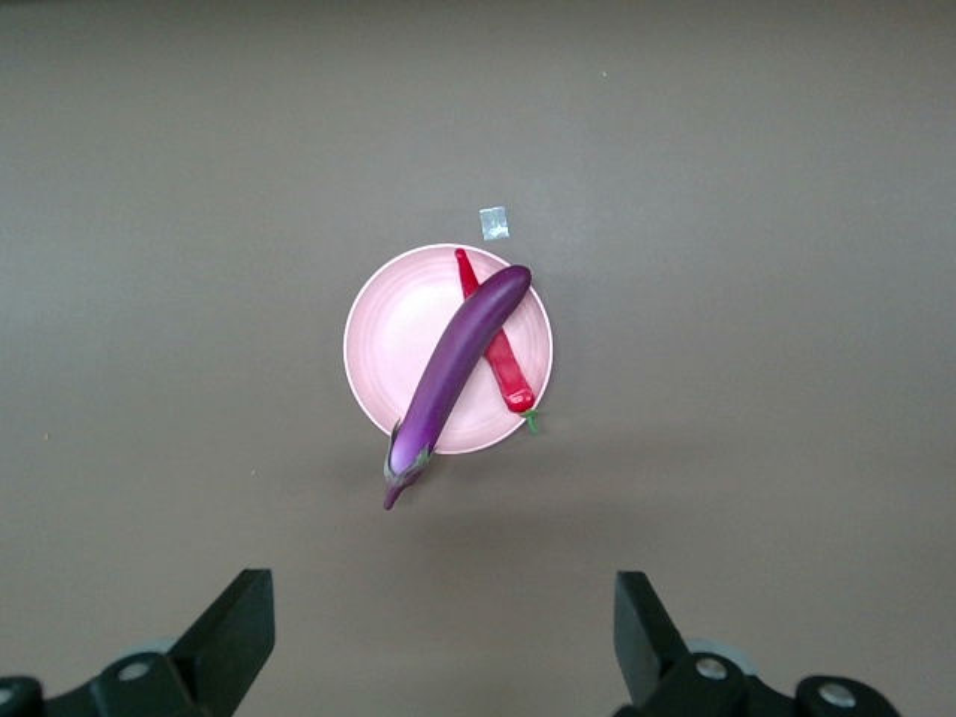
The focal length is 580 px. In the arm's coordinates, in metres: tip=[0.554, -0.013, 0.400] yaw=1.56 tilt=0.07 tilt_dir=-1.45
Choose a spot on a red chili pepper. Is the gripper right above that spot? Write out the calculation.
Red chili pepper: pixel (513, 384)
Spot straight below the gripper: (500, 393)
Offset right in the picture ≈ 0.012 m
Offset up in the picture ≈ 0.008 m
Picture right, in the arm's axes = (cos(yaw), sin(yaw)) = (cos(1.56), sin(1.56)) = (0.011, 1.000)
Picture up, in the arm's axes = (-sin(yaw), cos(yaw)) = (-1.000, 0.011)
Move = offset right · picture right + offset up · picture up = 0.012 · (0.011, 1.000) + 0.008 · (-1.000, 0.011) = (-0.008, 0.012) m
Goal = tip + move = (0.554, -0.013) + (-0.008, 0.012) = (0.546, -0.001) m
Length of the move = √((-0.008)² + 0.012²) = 0.014 m
Lined up (within 0.02 m)? 0.014 < 0.02, so yes
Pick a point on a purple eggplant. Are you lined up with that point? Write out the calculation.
Purple eggplant: pixel (486, 309)
Spot straight below the gripper: (500, 393)
Offset right in the picture ≈ -0.011 m
Offset up in the picture ≈ 0.076 m
Picture right, in the arm's axes = (cos(yaw), sin(yaw)) = (cos(1.56), sin(1.56)) = (0.011, 1.000)
Picture up, in the arm's axes = (-sin(yaw), cos(yaw)) = (-1.000, 0.011)
Move = offset right · picture right + offset up · picture up = -0.011 · (0.011, 1.000) + 0.076 · (-1.000, 0.011) = (-0.076, -0.010) m
Goal = tip + move = (0.554, -0.013) + (-0.076, -0.010) = (0.478, -0.023) m
Length of the move = √((-0.076)² + (-0.010)²) = 0.077 m
Lined up (within 0.02 m)? 0.077 ≥ 0.02, so no
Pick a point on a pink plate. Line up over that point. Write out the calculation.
Pink plate: pixel (399, 314)
Spot straight below the gripper: (500, 393)
Offset right in the picture ≈ -0.098 m
Offset up in the picture ≈ 0.074 m
Picture right, in the arm's axes = (cos(yaw), sin(yaw)) = (cos(1.56), sin(1.56)) = (0.011, 1.000)
Picture up, in the arm's axes = (-sin(yaw), cos(yaw)) = (-1.000, 0.011)
Move = offset right · picture right + offset up · picture up = -0.098 · (0.011, 1.000) + 0.074 · (-1.000, 0.011) = (-0.075, -0.097) m
Goal = tip + move = (0.554, -0.013) + (-0.075, -0.097) = (0.479, -0.110) m
Length of the move = √((-0.075)² + (-0.097)²) = 0.123 m
Lined up to begin with (within 0.02 m)? 0.123 ≥ 0.02, so no
